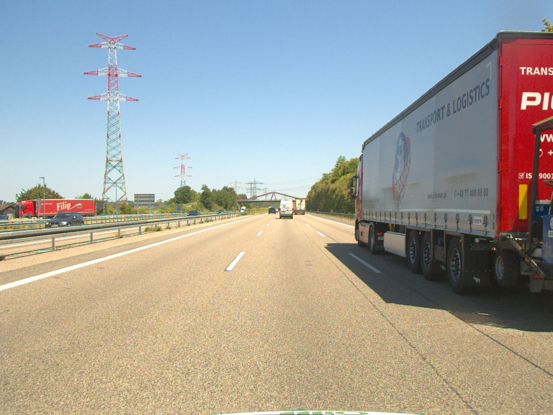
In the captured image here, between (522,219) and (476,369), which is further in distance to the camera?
(522,219)

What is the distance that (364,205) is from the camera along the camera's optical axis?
21671 mm

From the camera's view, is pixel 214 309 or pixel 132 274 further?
pixel 132 274

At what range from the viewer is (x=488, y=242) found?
8.69 m

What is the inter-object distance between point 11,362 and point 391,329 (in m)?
4.39

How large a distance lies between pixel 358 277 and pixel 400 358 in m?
6.97

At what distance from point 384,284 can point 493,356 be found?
5.53 meters

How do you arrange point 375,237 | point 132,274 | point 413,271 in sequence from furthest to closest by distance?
1. point 375,237
2. point 413,271
3. point 132,274

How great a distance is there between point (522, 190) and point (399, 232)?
945 centimetres

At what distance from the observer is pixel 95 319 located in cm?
772

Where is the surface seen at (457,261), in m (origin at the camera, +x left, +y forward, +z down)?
(-3.39, 10.36, 0.97)

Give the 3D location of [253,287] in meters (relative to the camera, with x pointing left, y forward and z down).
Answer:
(0.45, 10.94, 1.49)

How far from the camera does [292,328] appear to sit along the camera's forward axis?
7318 mm

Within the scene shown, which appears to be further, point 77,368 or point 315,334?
point 315,334

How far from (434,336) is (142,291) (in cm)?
562

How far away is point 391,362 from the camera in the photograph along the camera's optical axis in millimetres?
5633

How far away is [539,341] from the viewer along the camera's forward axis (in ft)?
21.4

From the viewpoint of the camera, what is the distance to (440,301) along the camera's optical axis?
9.43 meters

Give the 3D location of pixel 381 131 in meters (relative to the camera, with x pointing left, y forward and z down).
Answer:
(-3.40, 18.00, -2.34)

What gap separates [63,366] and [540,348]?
5.09 metres

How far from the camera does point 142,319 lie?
7.69 meters

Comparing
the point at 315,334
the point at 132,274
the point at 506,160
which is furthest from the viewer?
the point at 132,274

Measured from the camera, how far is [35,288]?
414 inches
